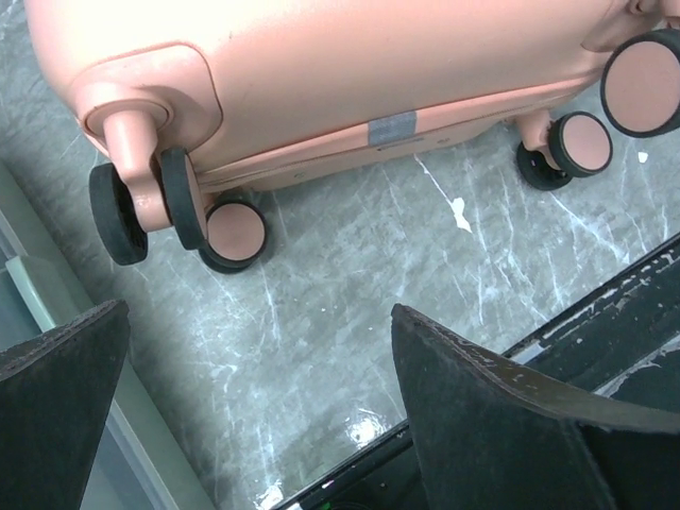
If objects in the photo were listed from top to bottom, which of the black-rimmed caster wheel at (125, 238) or the small wheel at (657, 73) would come earlier?

the small wheel

If the photo is flipped horizontally, on which side of the black-rimmed caster wheel at (125, 238) would the small wheel at (657, 73) appear: left or right?

left

To turn away from the black-rimmed caster wheel at (125, 238), should the wrist camera pan right or left?

right

